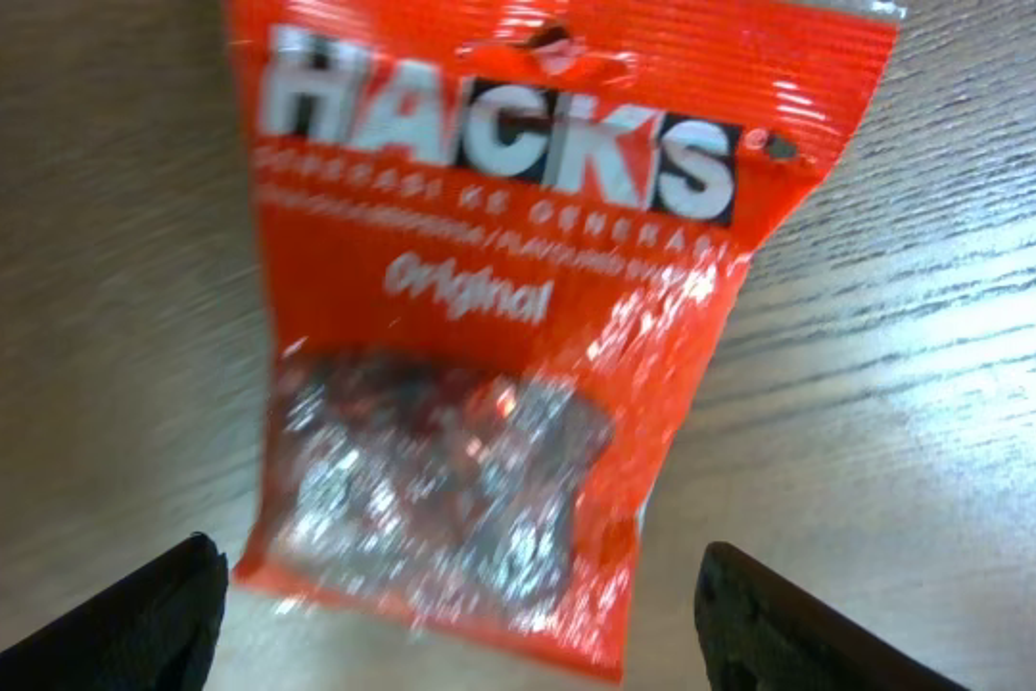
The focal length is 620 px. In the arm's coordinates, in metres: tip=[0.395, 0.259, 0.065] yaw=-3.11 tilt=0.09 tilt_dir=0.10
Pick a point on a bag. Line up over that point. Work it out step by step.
Bag: pixel (536, 162)
Spot straight below the gripper: (482, 362)
Offset right in the image ≈ 0.010 m
Offset up in the image ≈ 0.055 m
Image right, in the arm's axes = (cos(yaw), sin(yaw)) = (cos(-3.11), sin(-3.11)) = (-1.000, -0.032)
Image up, in the arm's axes = (-sin(yaw), cos(yaw)) = (0.032, -1.000)
Move = offset right × image right + offset up × image up = 0.010 × (-1.000, -0.032) + 0.055 × (0.032, -1.000) = (-0.008, -0.055) m
New position = tip + move = (0.395, 0.259) + (-0.008, -0.055) = (0.387, 0.204) m
Distance to move = √((-0.008)² + (-0.055)²) = 0.056 m
Already lined up (within 0.02 m)? 0.056 ≥ 0.02, so no
